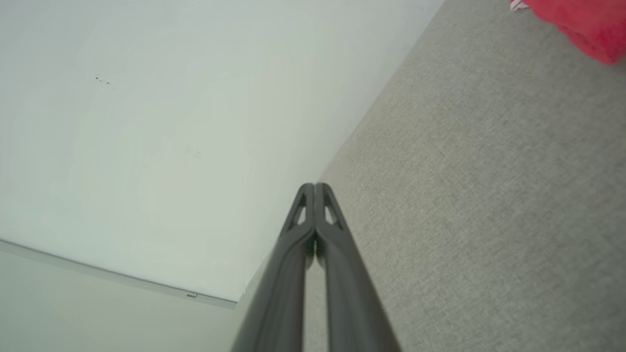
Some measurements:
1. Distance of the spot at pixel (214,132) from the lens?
The depth of the spot at pixel (214,132) is 65.7 cm.
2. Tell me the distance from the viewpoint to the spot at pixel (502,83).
The scene depth at the spot at pixel (502,83) is 19.0 cm.
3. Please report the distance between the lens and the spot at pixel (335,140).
Relative to the camera, the spot at pixel (335,140) sits at a depth of 67.2 cm.
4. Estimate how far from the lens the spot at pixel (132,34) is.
The spot at pixel (132,34) lies at roughly 52.7 cm from the camera.
